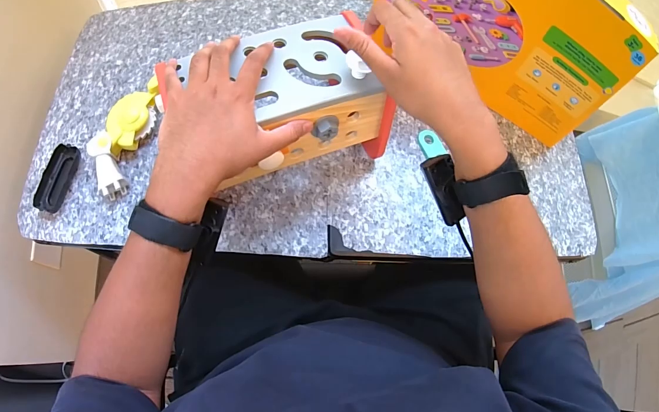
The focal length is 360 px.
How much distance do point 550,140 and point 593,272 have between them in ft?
2.965

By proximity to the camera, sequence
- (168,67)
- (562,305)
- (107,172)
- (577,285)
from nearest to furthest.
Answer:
(562,305), (168,67), (107,172), (577,285)

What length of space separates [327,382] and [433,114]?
0.230 metres

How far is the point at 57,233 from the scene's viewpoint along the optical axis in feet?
1.350

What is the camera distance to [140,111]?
1.484ft

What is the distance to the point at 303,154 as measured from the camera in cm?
41.9

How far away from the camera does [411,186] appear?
0.502 meters

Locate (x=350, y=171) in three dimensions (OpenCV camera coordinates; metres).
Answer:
(0.029, -0.047, 0.498)

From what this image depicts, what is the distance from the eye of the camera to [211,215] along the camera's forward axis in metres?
0.328

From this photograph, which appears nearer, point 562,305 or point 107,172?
point 562,305

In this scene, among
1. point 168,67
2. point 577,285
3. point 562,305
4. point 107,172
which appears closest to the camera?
point 562,305

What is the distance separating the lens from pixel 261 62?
33.5 centimetres

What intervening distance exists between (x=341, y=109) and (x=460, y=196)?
15.2 centimetres

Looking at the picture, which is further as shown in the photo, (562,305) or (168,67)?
(168,67)

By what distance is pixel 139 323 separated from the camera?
27.2 cm

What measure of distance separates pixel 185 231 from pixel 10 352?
2.495ft

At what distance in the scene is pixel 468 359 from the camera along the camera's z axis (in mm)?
450

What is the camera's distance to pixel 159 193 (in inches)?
10.73

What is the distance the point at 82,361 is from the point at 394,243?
396 millimetres

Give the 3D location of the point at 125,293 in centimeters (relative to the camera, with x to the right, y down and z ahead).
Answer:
(-17.3, 7.5, 26.8)

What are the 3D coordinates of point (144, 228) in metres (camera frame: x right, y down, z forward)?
(-0.152, 0.017, 0.271)

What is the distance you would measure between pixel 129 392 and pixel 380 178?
0.405 meters
